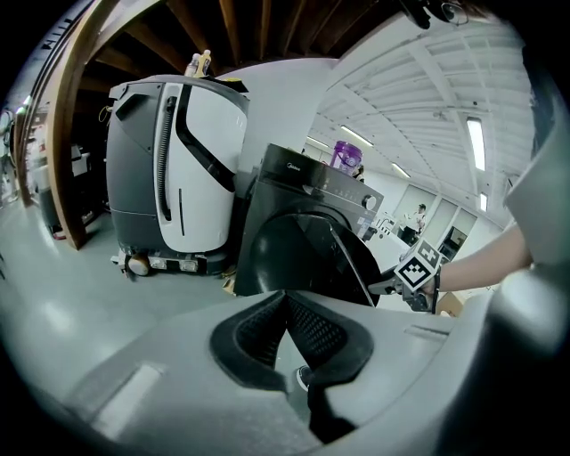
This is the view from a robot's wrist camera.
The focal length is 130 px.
<question>Distance of point (386, 178) from the lens?
(A) 9 feet
(B) 17 feet</question>
<answer>B</answer>
<question>Checking: how far is point (329, 123) from my camera right now?
(A) 11 feet
(B) 20 feet
(C) 63 feet
(D) 36 feet</question>
<answer>A</answer>
<question>What's the z-distance of point (358, 142) from the camera?
(A) 13 feet
(B) 8 feet
(C) 5 feet</question>
<answer>A</answer>
<question>How far is point (366, 133) from where the picture was taken?
(A) 27 feet
(B) 10 feet
(C) 17 feet</question>
<answer>B</answer>
<question>Checking: how far is point (209, 215) from my camera right now?
(A) 3 feet
(B) 7 feet
(C) 5 feet
(D) 2 feet</question>
<answer>D</answer>
